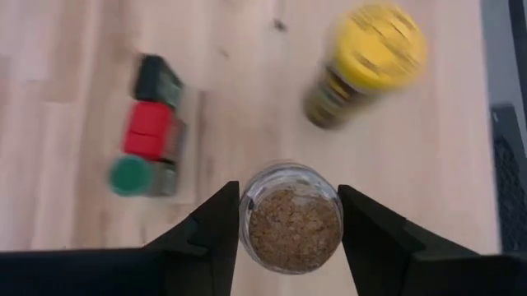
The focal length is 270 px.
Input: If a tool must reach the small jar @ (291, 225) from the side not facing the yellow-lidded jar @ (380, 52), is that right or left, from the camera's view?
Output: Left
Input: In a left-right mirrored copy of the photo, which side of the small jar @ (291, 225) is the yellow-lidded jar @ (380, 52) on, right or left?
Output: Left
